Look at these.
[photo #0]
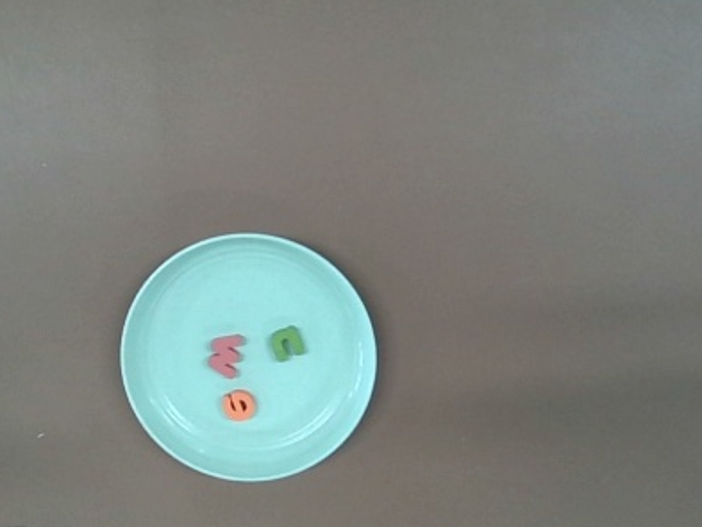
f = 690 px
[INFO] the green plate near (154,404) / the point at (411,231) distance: 25 cm.
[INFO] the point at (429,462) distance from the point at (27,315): 35 cm.
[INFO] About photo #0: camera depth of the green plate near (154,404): 54 cm.
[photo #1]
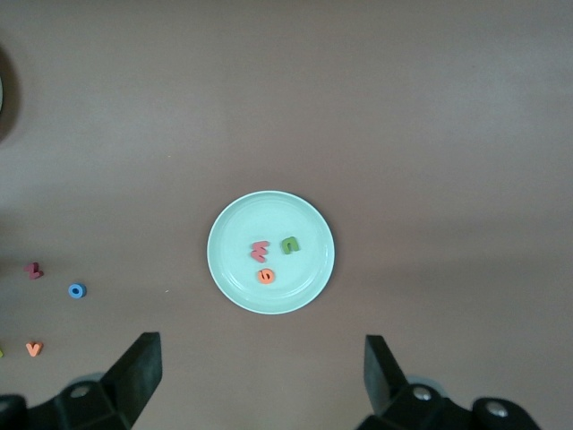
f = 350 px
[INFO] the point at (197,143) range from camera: 54 cm.
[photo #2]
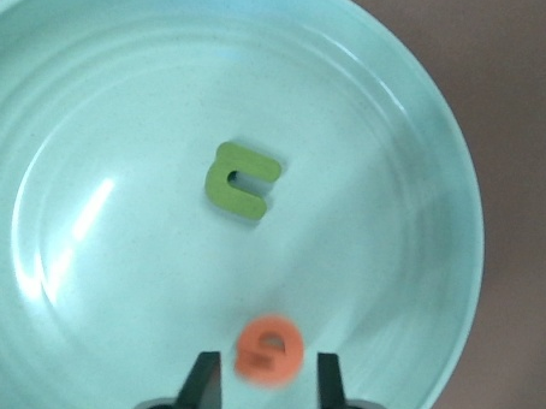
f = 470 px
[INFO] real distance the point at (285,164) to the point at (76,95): 8 cm.
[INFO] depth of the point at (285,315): 18 cm.
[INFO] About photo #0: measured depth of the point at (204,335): 54 cm.
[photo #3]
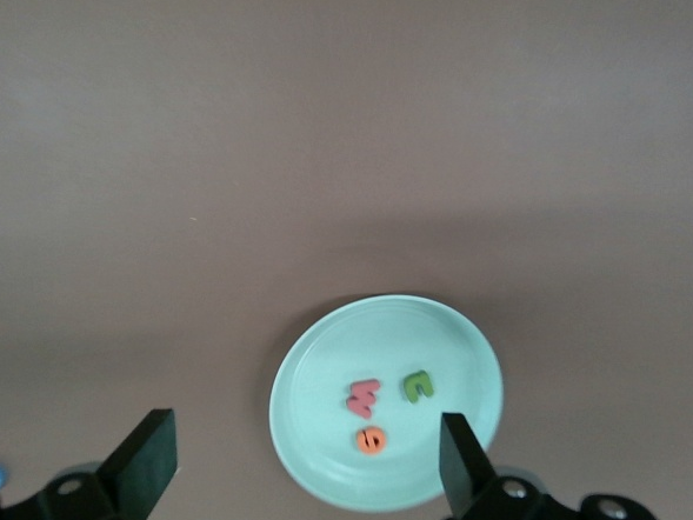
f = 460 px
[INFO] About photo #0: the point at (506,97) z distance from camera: 54 cm.
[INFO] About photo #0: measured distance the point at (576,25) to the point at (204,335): 36 cm.
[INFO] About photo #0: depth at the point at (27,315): 54 cm.
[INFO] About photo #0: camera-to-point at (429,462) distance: 57 cm.
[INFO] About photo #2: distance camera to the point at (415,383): 18 cm.
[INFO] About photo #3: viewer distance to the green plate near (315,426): 39 cm.
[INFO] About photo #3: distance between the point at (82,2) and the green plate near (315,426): 37 cm.
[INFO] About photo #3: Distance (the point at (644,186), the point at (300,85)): 30 cm.
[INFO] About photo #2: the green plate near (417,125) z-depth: 16 cm.
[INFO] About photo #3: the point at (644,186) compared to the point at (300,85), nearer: The point at (300,85).
